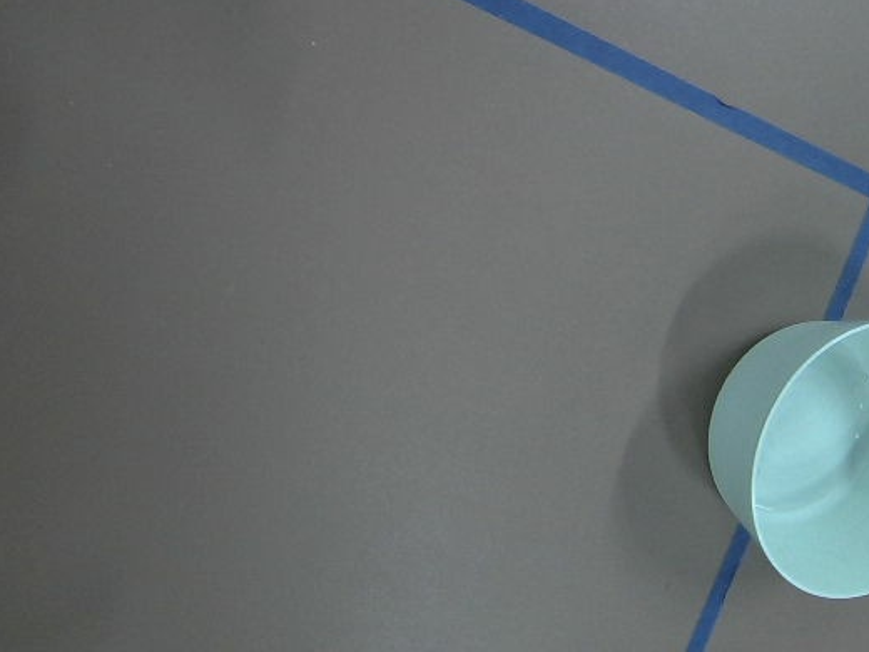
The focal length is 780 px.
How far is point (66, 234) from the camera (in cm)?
26.4
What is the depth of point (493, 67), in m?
0.295
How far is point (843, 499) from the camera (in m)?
0.361
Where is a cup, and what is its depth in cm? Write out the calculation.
Location: (831, 443)
Opposite edges: (832, 321), (832, 597)
Size in pixels = 597 - 321 = 276 px
True size ≈ 11.5 cm
Depth = focal length × true size / size in pixels = 780 × 11.5 / 276 = 32.5 cm
